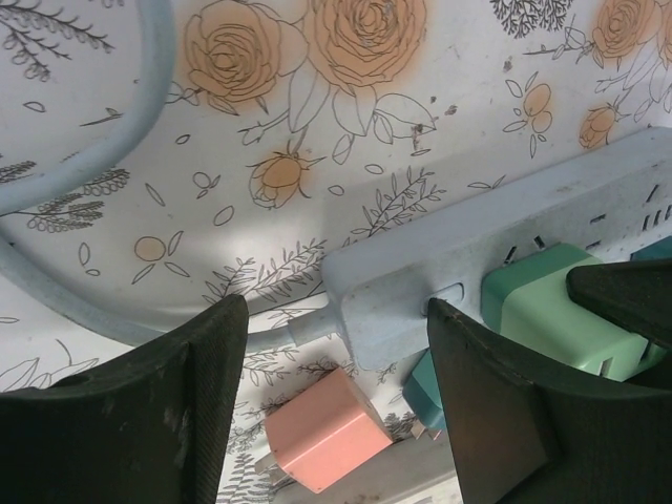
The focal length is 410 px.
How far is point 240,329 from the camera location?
0.138 meters

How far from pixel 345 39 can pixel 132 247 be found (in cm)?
9.3

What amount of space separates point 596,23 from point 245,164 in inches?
5.53

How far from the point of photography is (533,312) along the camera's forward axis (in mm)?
131

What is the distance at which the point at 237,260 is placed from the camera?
0.146 metres

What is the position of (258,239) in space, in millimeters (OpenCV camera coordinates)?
(-26, -5, 145)

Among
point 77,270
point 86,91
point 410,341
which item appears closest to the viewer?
point 86,91

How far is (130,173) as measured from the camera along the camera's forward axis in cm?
12.0

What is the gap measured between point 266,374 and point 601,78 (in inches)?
7.25

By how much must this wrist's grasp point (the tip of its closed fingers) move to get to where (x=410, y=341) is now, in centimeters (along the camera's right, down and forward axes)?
(2.8, 1.5, 0.6)

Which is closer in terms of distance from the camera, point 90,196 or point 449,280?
point 90,196

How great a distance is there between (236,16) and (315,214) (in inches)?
2.60

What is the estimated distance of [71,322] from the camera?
0.135 meters

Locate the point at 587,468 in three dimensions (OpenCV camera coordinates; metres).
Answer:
(0.035, 0.030, 0.056)

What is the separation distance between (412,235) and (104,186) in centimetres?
10.1

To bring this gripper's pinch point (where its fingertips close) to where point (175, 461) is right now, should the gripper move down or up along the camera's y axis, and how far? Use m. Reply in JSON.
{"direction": "down", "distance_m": 0.025}

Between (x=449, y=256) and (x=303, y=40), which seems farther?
(x=449, y=256)

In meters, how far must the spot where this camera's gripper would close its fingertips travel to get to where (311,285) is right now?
0.017

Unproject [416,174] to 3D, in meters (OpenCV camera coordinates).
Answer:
(0.032, -0.029, 0.155)

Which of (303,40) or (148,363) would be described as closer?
(148,363)

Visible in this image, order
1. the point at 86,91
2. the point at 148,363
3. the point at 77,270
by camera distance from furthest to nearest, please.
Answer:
the point at 77,270, the point at 86,91, the point at 148,363

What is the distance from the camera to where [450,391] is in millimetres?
114

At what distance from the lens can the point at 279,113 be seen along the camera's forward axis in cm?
12.7

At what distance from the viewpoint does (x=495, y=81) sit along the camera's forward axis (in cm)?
14.8

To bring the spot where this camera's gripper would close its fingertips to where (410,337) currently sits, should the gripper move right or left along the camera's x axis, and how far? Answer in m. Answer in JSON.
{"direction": "right", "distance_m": 0.028}

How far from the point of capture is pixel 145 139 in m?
0.117

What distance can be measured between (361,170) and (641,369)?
11.1 cm
